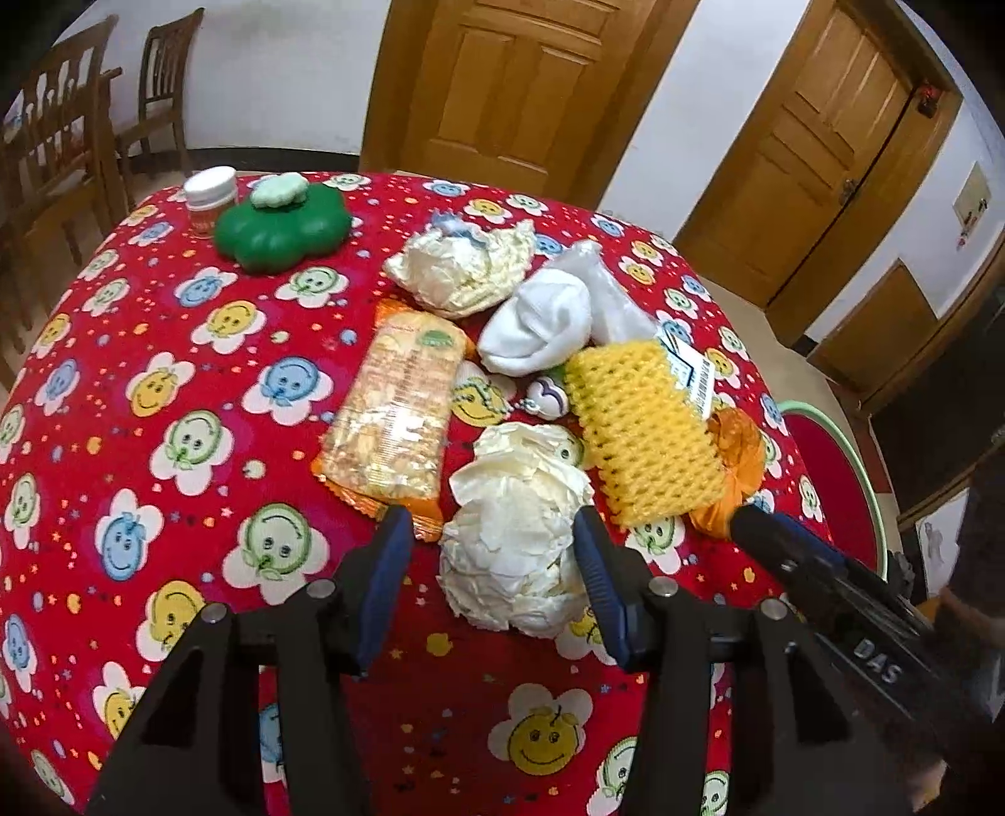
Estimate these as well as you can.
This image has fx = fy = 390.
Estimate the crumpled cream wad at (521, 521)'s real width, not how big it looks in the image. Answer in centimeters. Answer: About 3.8 cm.
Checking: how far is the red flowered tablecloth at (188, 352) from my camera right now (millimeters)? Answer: It's roughly 145 mm from the lens.
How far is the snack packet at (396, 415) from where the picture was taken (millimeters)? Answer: The depth is 137 mm.
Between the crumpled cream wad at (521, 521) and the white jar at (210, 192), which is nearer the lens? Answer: The crumpled cream wad sits closer.
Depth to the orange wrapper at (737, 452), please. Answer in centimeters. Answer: Somewhere near 16.9 cm.
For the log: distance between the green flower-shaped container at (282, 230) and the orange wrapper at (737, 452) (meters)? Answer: Straight line: 0.279 m.
